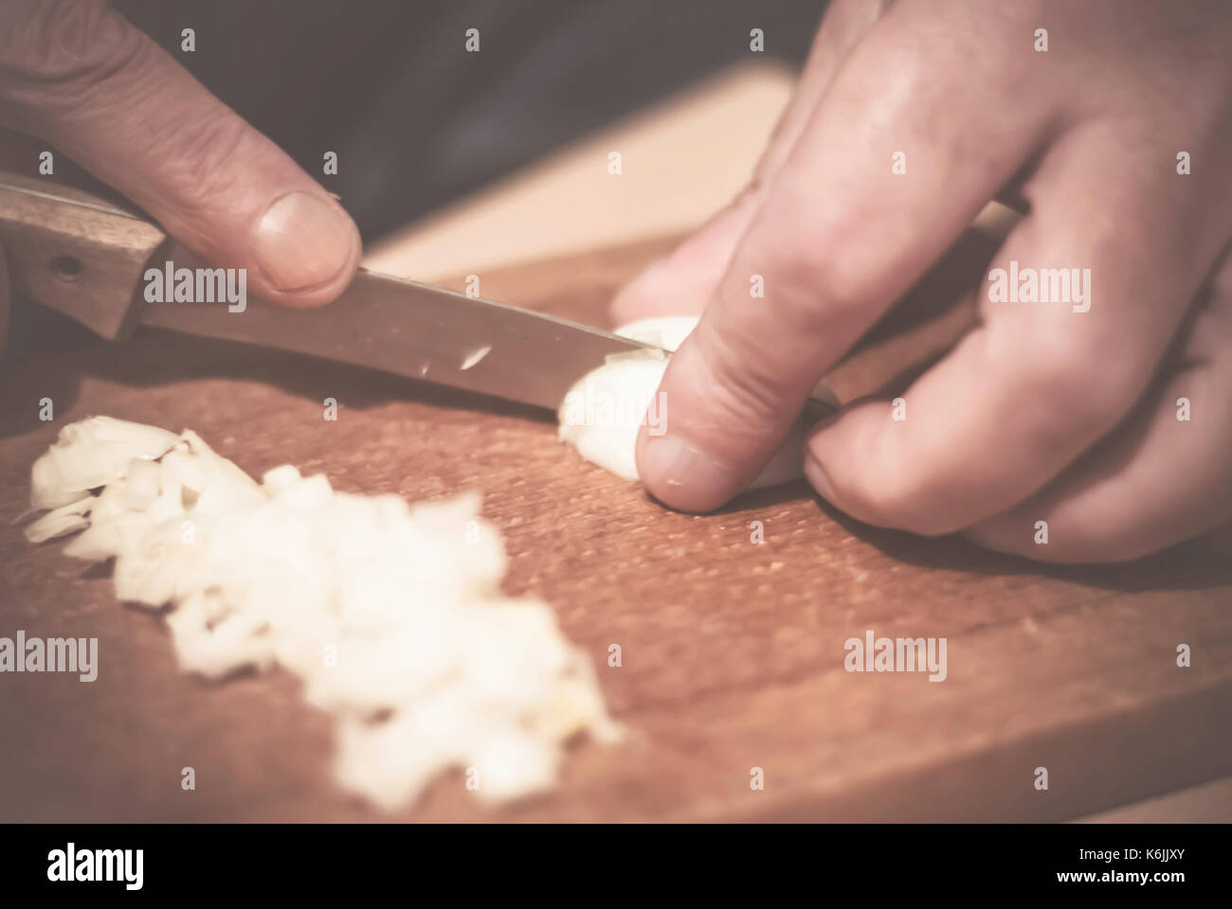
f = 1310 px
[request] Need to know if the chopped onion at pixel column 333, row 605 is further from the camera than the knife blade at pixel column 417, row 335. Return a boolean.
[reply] False
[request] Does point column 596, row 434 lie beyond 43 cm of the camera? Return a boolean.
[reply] False
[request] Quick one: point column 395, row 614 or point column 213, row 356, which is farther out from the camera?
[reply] Point column 213, row 356.
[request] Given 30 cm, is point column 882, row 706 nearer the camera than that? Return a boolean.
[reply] True
